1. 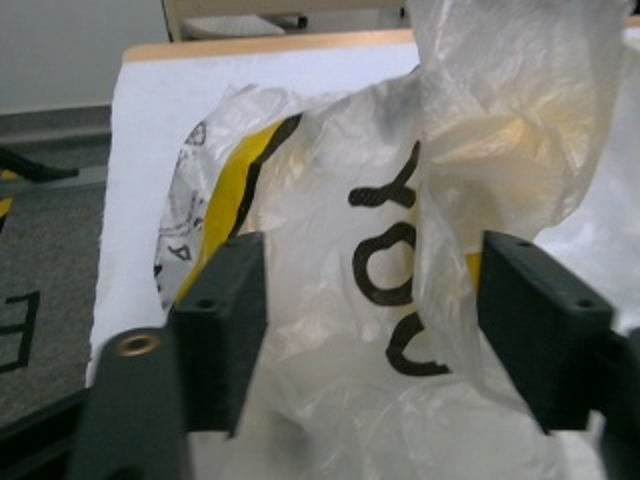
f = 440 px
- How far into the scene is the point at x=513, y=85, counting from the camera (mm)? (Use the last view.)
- 124 mm
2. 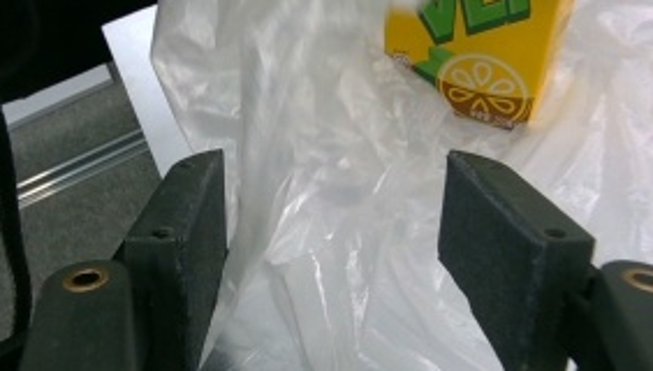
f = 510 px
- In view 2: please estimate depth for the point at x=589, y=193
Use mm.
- 182 mm
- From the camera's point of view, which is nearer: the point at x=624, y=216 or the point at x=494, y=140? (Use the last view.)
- the point at x=624, y=216
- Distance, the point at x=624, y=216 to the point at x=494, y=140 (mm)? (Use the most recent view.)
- 52 mm
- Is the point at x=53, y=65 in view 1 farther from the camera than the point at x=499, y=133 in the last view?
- yes
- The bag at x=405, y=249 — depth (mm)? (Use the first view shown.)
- 149 mm
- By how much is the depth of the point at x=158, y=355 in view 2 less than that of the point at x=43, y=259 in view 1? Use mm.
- 1006 mm
